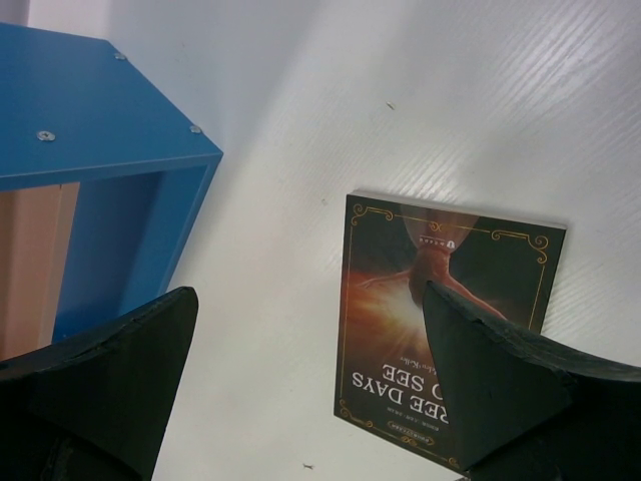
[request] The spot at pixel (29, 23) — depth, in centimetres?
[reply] The camera is 47.8 cm from the spot at pixel (29, 23).
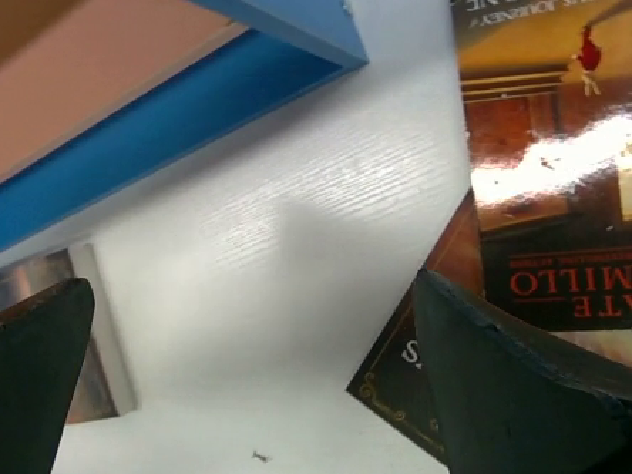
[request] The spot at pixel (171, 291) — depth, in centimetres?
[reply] The camera is 43.9 cm from the spot at pixel (171, 291).
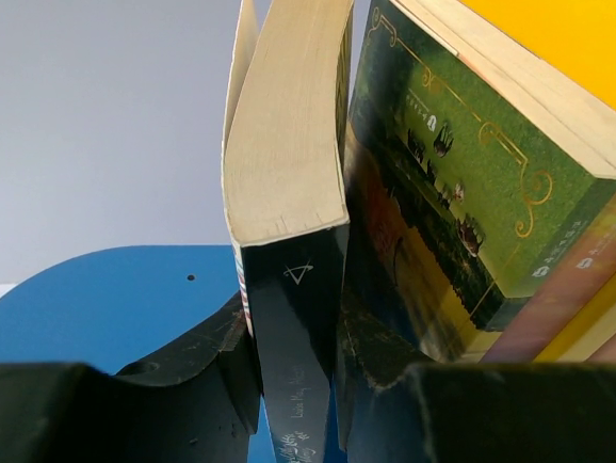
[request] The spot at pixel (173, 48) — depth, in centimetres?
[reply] The camera is 43.2 cm from the spot at pixel (173, 48).
